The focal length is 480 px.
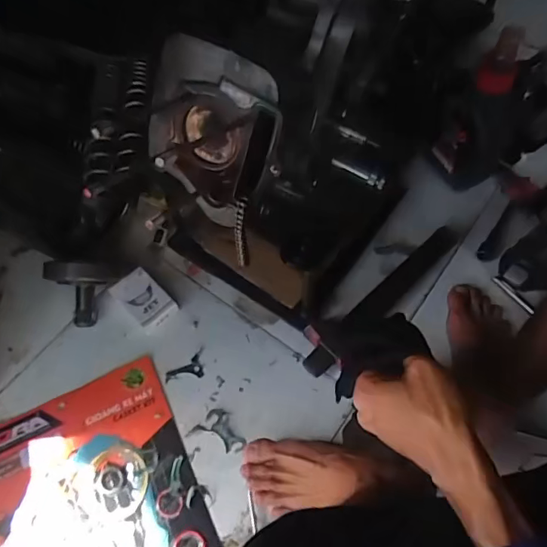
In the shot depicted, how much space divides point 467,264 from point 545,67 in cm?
33.1

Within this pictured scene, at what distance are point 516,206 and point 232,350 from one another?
1.641ft

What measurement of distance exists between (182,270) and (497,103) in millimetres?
542

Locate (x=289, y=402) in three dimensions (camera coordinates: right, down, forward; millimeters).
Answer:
(22, 174, 648)

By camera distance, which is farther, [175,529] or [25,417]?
[25,417]

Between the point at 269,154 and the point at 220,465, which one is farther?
the point at 220,465

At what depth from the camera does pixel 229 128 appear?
38.2 centimetres

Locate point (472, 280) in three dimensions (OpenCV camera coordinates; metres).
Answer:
(0.300, 0.010, 0.723)

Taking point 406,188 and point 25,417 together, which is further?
point 406,188

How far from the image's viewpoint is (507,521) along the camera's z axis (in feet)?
0.95

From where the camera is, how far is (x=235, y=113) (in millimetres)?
372

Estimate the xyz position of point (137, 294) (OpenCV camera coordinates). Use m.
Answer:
(-0.198, 0.031, 0.697)

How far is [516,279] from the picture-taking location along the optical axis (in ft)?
2.30

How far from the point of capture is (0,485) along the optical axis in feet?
1.97

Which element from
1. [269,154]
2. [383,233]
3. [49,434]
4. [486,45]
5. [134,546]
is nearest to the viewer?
[269,154]

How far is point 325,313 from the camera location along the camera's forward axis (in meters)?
0.69

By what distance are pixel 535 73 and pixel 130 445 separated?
0.83 metres

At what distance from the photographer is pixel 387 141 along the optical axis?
0.58 m

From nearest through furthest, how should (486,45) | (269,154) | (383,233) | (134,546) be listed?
(269,154) → (134,546) → (383,233) → (486,45)

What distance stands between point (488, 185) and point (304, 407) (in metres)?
0.46

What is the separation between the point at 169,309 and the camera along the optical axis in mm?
695

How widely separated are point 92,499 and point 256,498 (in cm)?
20.4

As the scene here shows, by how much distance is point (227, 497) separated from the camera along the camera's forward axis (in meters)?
0.59
